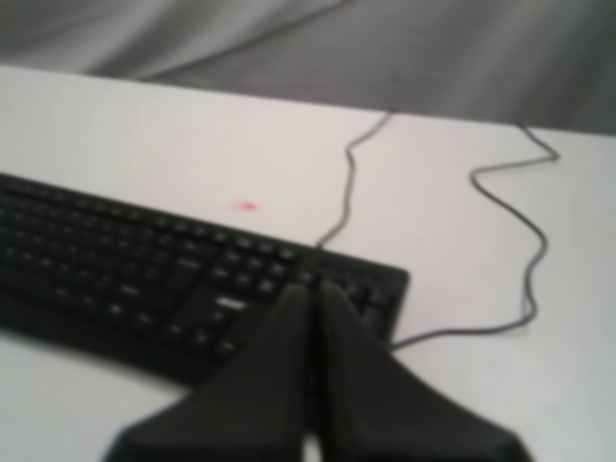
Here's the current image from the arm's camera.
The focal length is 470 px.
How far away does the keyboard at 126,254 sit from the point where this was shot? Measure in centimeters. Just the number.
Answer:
37.6
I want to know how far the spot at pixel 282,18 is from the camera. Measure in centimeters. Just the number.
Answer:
119.6
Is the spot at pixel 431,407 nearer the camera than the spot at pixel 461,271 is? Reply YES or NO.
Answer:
YES
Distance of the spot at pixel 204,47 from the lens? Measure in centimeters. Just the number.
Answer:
127.8
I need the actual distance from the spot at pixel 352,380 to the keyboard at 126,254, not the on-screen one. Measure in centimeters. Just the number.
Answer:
33.9
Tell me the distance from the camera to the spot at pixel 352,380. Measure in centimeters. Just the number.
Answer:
7.2
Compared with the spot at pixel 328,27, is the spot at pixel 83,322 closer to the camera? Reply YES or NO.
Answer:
YES
